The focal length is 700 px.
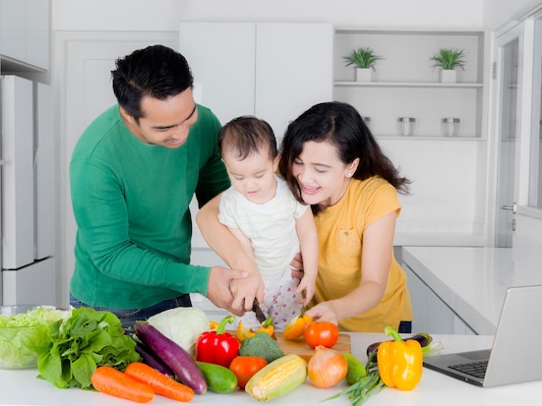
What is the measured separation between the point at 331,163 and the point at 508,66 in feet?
9.94

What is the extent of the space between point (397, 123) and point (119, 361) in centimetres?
397

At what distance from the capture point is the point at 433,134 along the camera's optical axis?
5109mm

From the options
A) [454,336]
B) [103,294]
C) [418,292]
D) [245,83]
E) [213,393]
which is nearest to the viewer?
[213,393]

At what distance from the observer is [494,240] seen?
15.6 feet

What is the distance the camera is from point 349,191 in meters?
2.11

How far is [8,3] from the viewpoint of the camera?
4.35m

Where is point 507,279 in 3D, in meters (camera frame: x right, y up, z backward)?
(1.02, -0.33, -3.04)

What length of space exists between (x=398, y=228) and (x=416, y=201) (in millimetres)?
239

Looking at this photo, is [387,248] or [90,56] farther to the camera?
[90,56]

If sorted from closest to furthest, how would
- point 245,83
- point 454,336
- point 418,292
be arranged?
point 454,336, point 418,292, point 245,83

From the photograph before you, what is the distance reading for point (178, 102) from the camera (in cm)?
174

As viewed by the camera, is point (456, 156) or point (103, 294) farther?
point (456, 156)

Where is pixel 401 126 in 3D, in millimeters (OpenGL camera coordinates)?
(921, 540, -4939)

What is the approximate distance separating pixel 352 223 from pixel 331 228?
3.0 inches

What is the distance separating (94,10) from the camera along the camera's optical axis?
496cm

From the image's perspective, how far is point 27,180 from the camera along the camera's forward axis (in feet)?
14.7

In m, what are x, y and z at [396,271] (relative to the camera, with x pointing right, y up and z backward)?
(0.41, -0.23, -2.30)

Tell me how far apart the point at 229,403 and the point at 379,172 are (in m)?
1.07

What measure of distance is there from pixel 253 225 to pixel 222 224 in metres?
0.10

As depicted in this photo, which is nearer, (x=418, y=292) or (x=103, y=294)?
(x=103, y=294)

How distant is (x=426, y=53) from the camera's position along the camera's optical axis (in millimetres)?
5046

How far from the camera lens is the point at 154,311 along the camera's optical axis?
2204 mm
